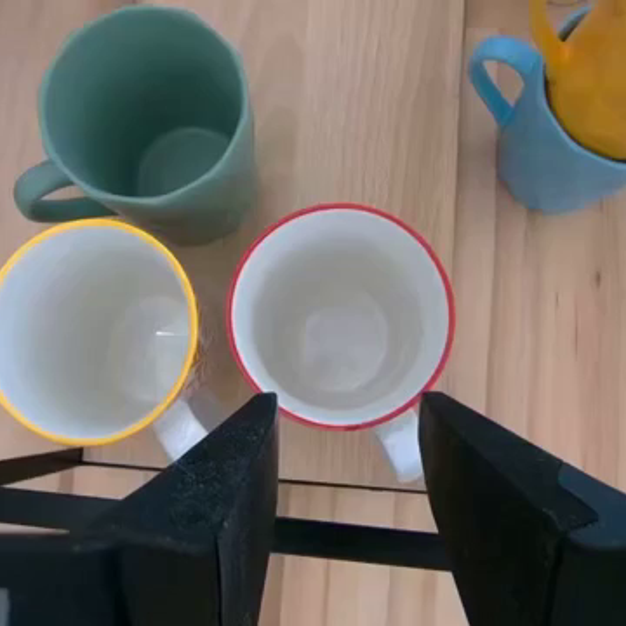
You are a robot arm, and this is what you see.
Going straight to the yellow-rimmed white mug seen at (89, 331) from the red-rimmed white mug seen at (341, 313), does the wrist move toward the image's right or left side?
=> Left.
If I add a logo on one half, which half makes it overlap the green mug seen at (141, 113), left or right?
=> Left.
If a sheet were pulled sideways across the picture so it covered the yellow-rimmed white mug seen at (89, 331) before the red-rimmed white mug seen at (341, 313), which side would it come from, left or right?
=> Left.
